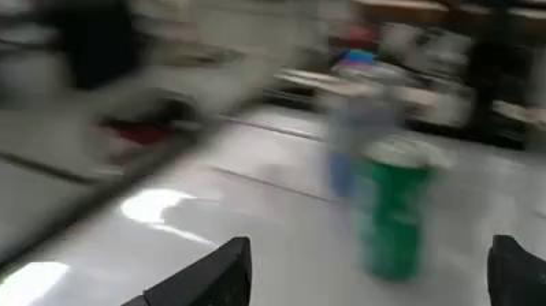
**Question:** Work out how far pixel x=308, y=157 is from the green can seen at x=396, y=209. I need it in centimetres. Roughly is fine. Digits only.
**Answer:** 27

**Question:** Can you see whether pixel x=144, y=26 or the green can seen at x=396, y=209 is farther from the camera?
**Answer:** pixel x=144, y=26

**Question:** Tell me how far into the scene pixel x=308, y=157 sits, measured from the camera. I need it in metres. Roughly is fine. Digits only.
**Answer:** 0.61

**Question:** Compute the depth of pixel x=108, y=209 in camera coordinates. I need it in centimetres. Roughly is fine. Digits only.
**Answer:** 54

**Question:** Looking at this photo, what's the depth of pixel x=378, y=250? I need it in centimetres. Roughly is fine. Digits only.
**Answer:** 37

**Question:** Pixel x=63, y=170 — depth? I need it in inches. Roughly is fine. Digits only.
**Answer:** 98

